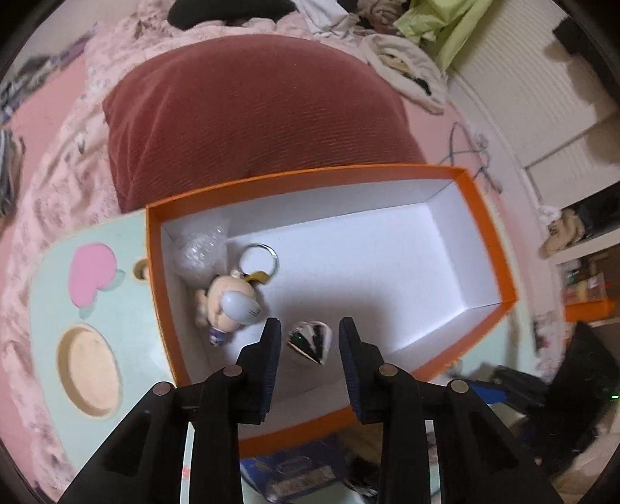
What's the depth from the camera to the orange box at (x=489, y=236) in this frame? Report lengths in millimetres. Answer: 157
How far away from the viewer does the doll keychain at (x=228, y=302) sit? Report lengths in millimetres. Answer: 122
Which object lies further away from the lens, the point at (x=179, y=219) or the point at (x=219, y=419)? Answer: point at (x=179, y=219)
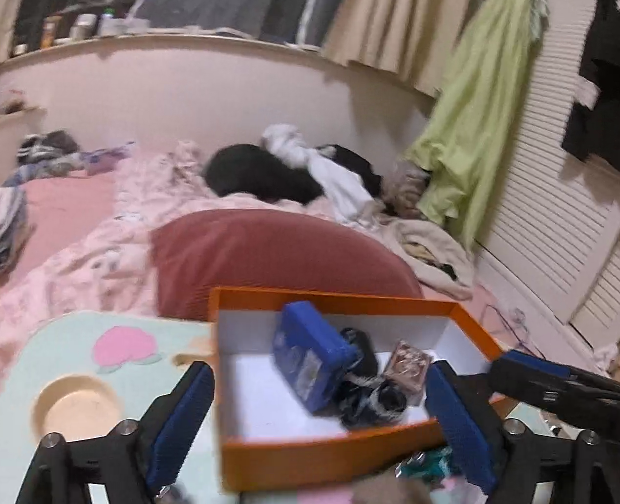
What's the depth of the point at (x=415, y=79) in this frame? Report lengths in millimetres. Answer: 1131
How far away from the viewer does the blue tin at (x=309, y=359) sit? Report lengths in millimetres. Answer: 198
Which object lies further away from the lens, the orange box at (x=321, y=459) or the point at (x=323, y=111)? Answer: point at (x=323, y=111)
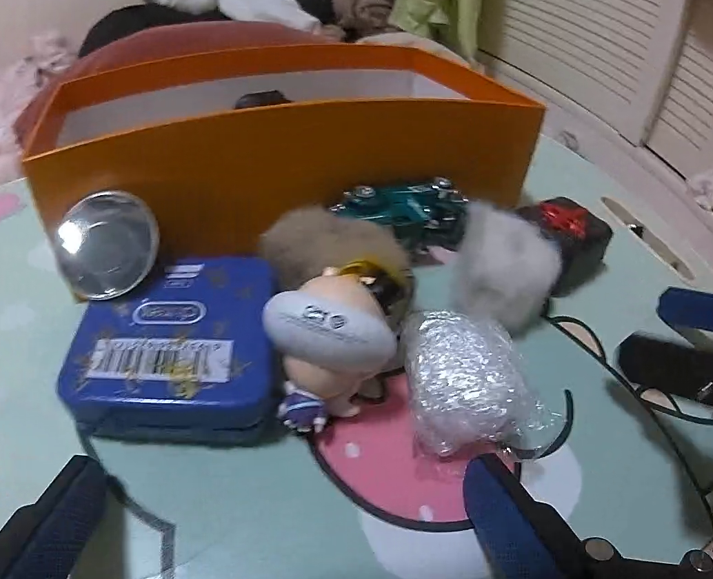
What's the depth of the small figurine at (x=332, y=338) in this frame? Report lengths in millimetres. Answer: 110
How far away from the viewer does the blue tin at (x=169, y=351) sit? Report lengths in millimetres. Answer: 114
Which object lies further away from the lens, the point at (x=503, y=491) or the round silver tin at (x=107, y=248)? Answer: round silver tin at (x=107, y=248)
